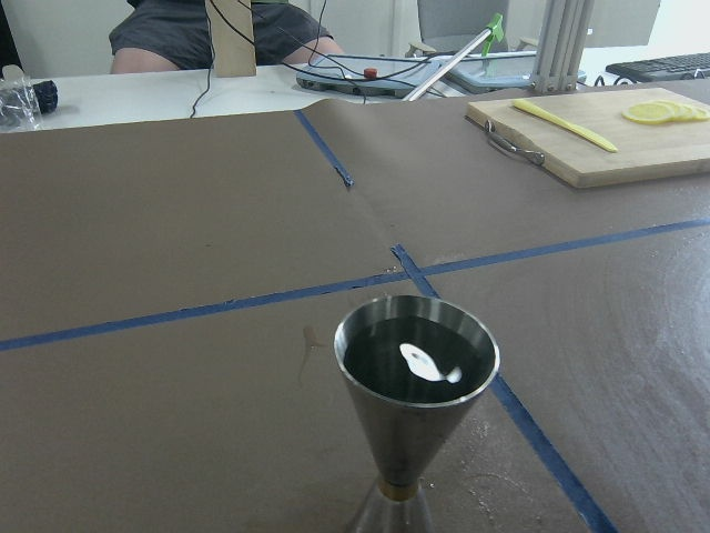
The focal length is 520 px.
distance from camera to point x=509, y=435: 26.5 cm
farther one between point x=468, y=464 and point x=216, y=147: point x=216, y=147
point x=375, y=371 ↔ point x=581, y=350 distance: 20.4 cm
